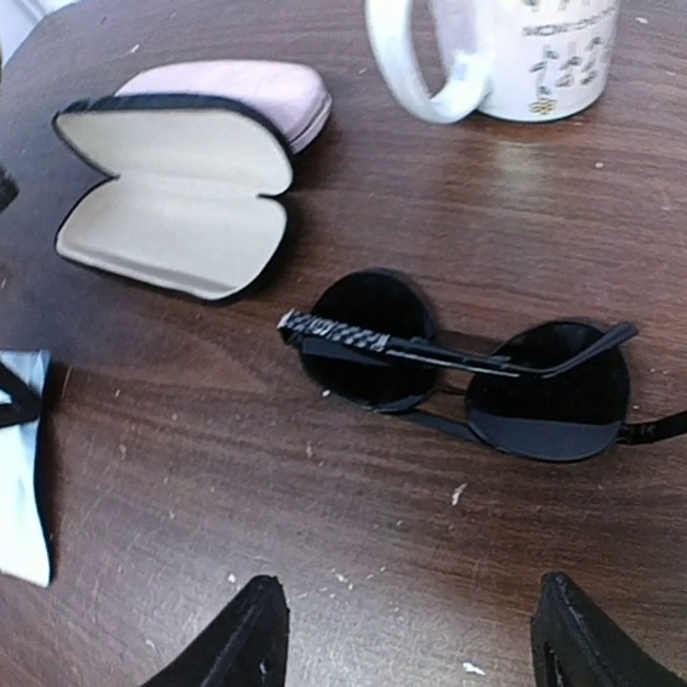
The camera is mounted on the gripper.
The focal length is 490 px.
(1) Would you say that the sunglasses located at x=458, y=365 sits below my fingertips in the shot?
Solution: no
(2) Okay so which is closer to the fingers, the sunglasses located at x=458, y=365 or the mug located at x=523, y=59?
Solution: the sunglasses
